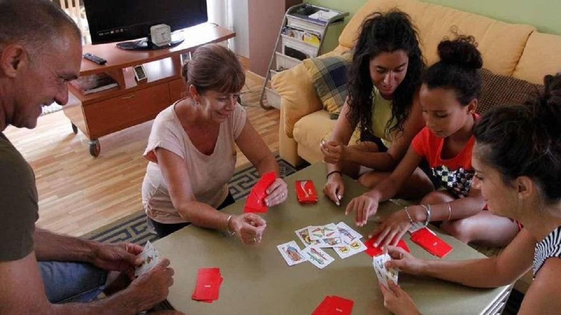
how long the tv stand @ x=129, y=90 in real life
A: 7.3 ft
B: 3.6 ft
B
